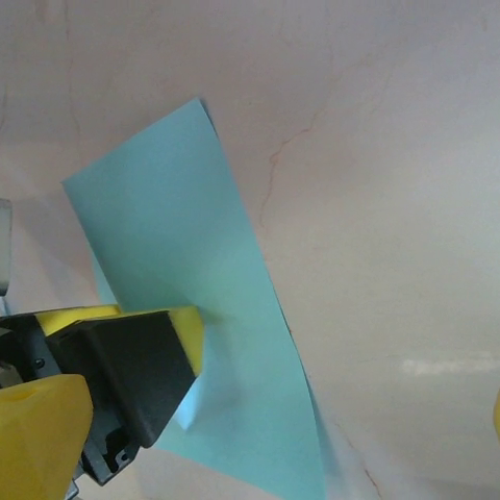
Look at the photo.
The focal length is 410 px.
Is 0.3 metres more than the distance from the fingertips to the paper at pixel (158,207)? True or false? Answer: true
